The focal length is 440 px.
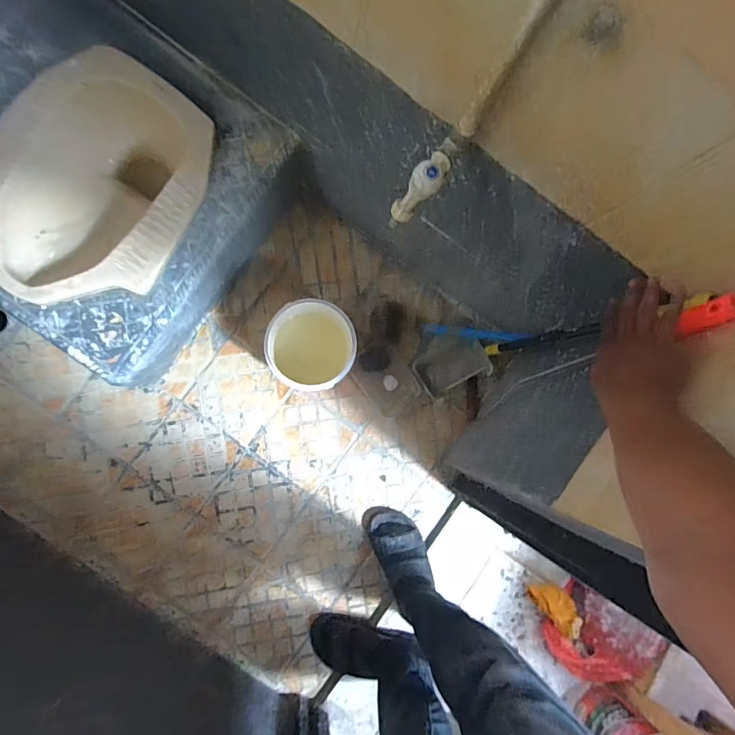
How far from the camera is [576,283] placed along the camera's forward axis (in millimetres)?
793

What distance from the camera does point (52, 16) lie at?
81.9 centimetres

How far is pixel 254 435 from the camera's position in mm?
1027

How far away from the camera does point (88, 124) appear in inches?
32.42

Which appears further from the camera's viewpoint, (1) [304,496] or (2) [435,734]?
(1) [304,496]

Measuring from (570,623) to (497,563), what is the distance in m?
0.198

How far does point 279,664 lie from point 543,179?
3.651 feet

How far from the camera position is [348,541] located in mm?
1046

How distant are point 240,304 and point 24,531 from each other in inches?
28.35

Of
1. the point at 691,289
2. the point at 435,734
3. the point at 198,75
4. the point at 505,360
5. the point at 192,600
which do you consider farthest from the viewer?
the point at 505,360

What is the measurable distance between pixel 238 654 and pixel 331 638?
22.3 cm

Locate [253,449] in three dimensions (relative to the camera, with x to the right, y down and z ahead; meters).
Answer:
(-0.275, 0.199, 1.023)

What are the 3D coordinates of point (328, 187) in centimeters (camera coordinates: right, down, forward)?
(-9.1, -38.9, 97.9)

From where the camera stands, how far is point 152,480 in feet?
3.208

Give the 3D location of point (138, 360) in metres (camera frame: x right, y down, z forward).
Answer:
(-0.449, -0.012, 0.825)

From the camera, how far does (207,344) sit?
1.015m

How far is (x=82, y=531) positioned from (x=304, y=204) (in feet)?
3.032

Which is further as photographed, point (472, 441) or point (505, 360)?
point (505, 360)

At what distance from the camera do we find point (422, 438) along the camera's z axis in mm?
1080

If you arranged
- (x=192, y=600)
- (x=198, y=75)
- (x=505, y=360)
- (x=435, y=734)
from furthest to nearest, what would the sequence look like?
(x=505, y=360)
(x=192, y=600)
(x=198, y=75)
(x=435, y=734)

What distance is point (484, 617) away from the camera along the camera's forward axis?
1.041 meters

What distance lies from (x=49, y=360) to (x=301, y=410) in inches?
23.25
